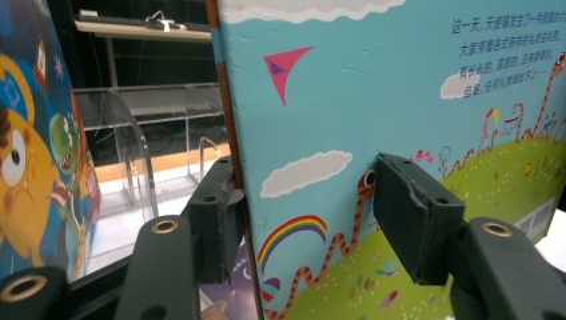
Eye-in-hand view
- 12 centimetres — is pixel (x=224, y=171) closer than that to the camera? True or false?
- true
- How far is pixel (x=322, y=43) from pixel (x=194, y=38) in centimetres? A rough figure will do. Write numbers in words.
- one hundred fifty-one centimetres
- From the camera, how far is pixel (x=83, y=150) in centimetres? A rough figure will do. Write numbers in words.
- twenty-eight centimetres
